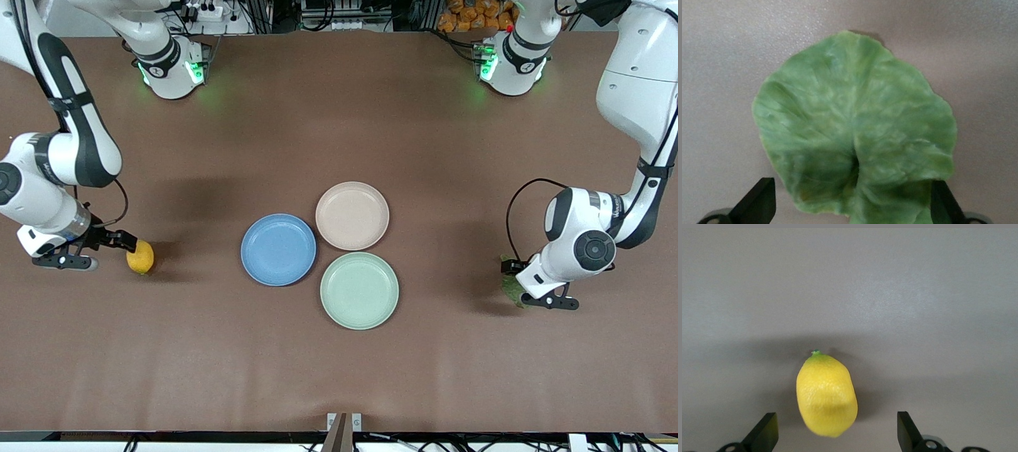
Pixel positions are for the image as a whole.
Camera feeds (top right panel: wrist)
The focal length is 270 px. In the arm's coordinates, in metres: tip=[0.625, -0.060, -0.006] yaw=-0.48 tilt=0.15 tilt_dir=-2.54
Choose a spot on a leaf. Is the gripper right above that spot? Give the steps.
Leaf: at (855, 145)
Going straight down, the gripper lands at: (853, 193)
Gap right in the picture: about 0.004 m
Gap up in the picture: about 0.037 m
Picture right, in the arm's axes = (cos(yaw), sin(yaw)) = (cos(-0.48), sin(-0.48)) = (0.887, -0.462)
Picture up, in the arm's axes = (-sin(yaw), cos(yaw)) = (0.462, 0.887)
Move = gap right * picture right + gap up * picture up = 0.004 * (0.887, -0.462) + 0.037 * (0.462, 0.887) = (0.021, 0.031) m
Goal = tip + move = (0.625, -0.060) + (0.021, 0.031) = (0.646, -0.029) m
Distance to move = sqrt(0.021^2 + 0.031^2) = 0.037 m
Lined up (within 0.02 m)? 0.037 >= 0.02, so no
